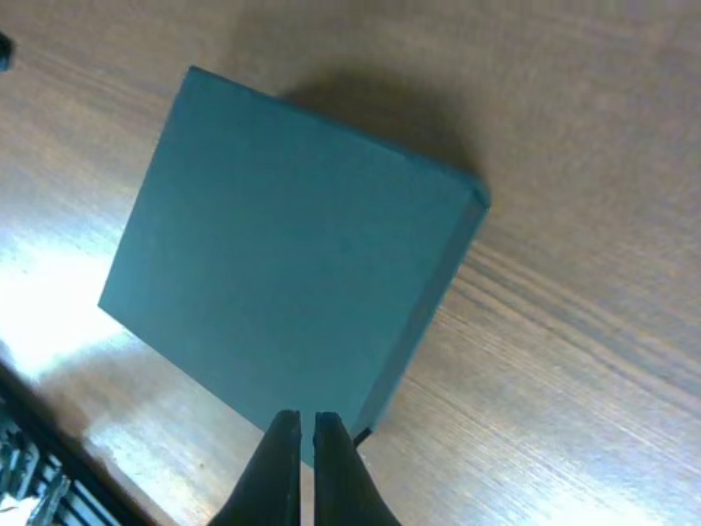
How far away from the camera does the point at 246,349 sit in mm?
285

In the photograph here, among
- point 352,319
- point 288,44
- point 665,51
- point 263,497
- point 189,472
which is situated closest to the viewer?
point 263,497

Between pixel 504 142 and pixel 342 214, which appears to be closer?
pixel 342 214

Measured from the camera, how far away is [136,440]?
42.3 centimetres

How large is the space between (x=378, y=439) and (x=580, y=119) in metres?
0.25

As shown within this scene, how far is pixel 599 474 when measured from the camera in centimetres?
29.5

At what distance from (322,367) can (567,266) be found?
0.16 m

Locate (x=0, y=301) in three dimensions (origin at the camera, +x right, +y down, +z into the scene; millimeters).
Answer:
(-394, 44, 497)

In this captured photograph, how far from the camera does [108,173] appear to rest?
1.447 ft

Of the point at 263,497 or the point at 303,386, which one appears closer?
the point at 263,497

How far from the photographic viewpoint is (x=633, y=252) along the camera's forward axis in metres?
0.29

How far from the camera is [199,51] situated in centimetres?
40.4

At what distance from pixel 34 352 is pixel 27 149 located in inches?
8.73

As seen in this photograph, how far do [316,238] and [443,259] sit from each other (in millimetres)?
71

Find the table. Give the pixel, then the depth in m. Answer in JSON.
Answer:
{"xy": [603, 292], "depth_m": 0.296}

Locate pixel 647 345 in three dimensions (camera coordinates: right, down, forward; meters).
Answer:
(0.170, 0.048, 0.288)

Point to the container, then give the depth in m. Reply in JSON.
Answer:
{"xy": [281, 250], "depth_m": 0.278}

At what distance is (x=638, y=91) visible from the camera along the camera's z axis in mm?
292

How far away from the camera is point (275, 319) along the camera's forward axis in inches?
10.94
